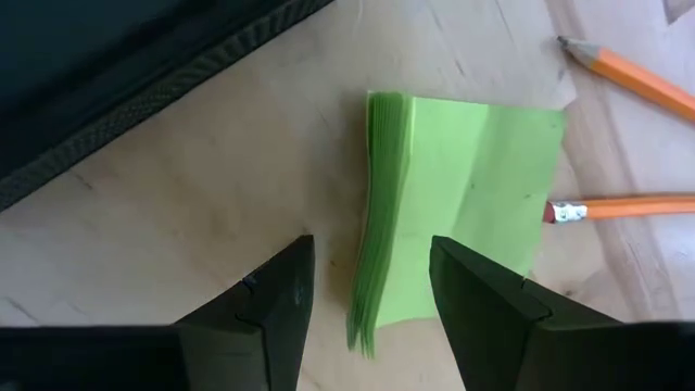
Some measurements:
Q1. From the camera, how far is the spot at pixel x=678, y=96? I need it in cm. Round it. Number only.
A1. 13

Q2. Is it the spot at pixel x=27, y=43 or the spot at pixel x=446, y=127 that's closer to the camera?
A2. spot at pixel x=27, y=43

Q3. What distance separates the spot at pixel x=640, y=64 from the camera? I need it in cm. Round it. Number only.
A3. 13

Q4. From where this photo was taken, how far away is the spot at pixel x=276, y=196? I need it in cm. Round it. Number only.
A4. 10

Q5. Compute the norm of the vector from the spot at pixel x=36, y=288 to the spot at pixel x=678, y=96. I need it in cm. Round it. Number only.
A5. 22

